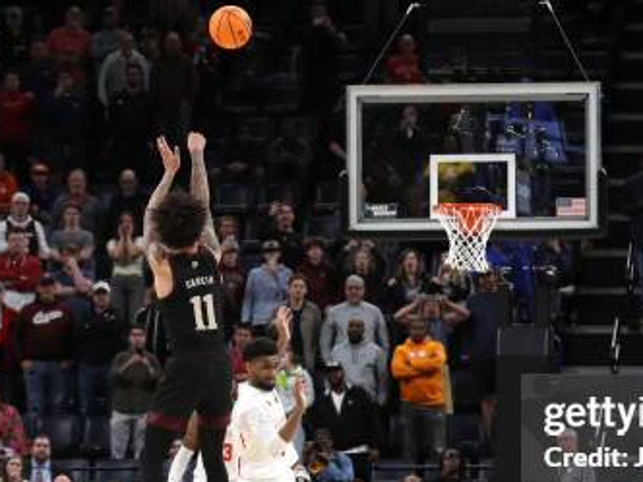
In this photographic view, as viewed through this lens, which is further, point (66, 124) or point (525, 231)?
point (66, 124)

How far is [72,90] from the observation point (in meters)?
28.7

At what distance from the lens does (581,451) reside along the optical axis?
2168 cm

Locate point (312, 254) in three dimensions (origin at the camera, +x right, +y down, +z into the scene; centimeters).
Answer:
(-9, 15, 2492)

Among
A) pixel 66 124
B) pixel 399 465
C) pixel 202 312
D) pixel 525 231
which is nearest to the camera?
pixel 202 312

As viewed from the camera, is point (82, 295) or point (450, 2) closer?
point (450, 2)

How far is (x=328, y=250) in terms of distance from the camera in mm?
26149

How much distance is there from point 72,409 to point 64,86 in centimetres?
498

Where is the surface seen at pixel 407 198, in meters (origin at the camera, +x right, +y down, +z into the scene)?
(0.76, -0.38, 20.21)

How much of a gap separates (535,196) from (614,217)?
7700 mm

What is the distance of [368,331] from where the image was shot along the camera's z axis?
24.0 m

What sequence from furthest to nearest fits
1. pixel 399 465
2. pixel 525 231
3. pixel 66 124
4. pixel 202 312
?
1. pixel 66 124
2. pixel 399 465
3. pixel 525 231
4. pixel 202 312

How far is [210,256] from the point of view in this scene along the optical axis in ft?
46.5

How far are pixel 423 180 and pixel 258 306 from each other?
15.4 ft

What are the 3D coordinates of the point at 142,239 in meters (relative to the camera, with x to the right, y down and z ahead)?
(-1.94, -0.02, 24.91)

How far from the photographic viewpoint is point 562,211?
19.8 m

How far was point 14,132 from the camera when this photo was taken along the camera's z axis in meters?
28.9

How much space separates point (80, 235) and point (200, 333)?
479 inches

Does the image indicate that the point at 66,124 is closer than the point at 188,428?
No

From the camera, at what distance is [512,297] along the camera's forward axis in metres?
23.9

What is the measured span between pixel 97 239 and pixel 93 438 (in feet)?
9.33

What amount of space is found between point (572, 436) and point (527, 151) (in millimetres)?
3081

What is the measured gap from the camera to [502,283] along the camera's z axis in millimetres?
21024
